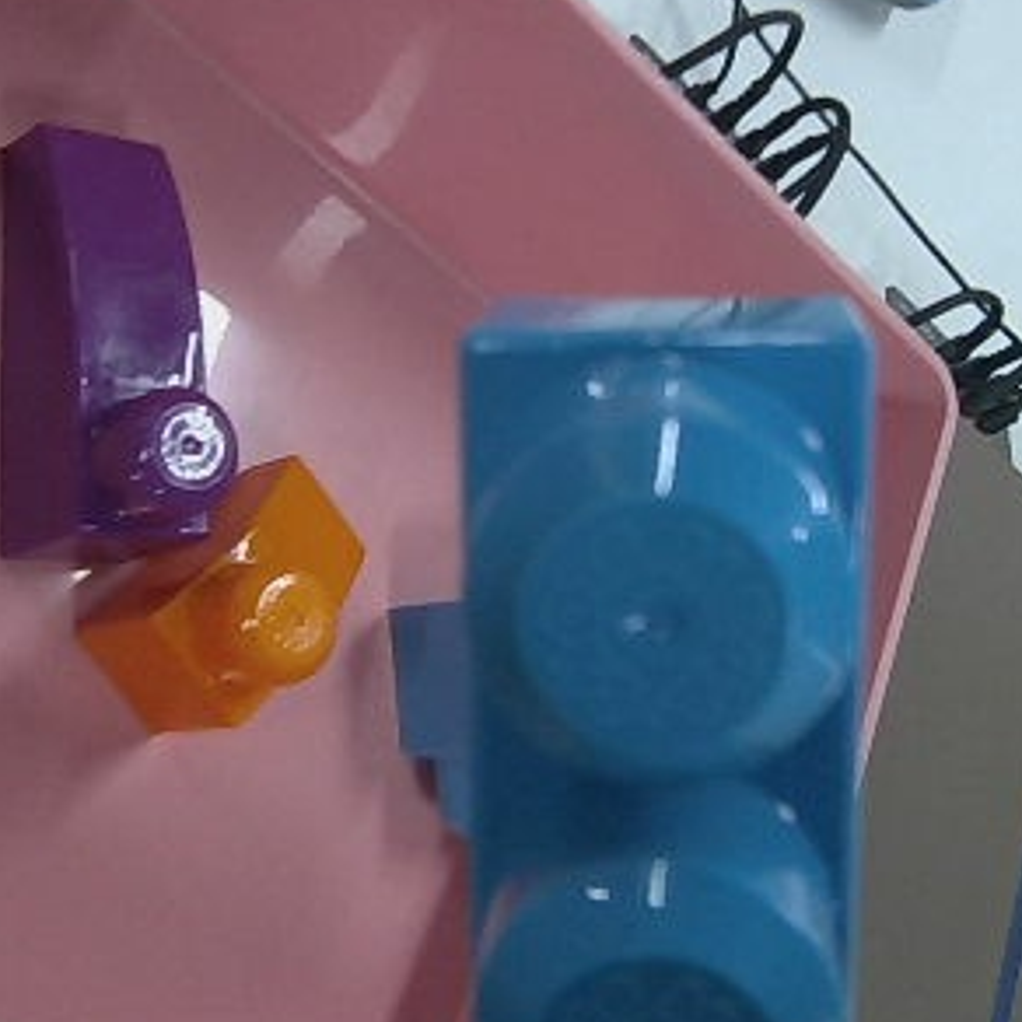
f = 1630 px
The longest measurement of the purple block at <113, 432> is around 0.09m.
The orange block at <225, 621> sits 0.33m from the camera.
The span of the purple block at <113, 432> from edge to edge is 0.05m.
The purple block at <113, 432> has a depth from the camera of 0.33m.
